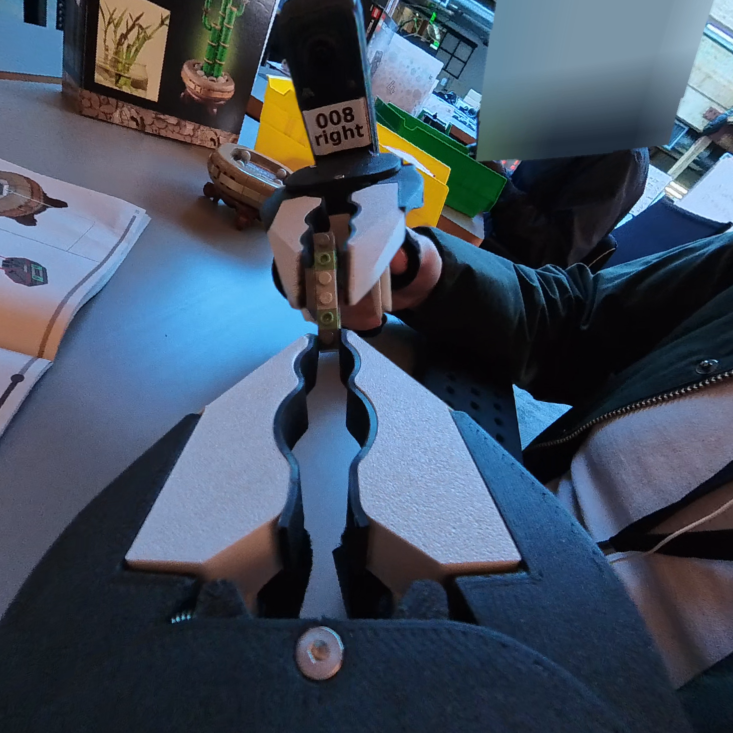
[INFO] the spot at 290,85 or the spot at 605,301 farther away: the spot at 290,85
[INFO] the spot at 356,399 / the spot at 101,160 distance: 410 millimetres
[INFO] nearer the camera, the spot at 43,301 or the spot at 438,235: the spot at 43,301
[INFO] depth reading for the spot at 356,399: 102 millimetres
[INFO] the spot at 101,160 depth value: 359 millimetres
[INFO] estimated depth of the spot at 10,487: 145 millimetres
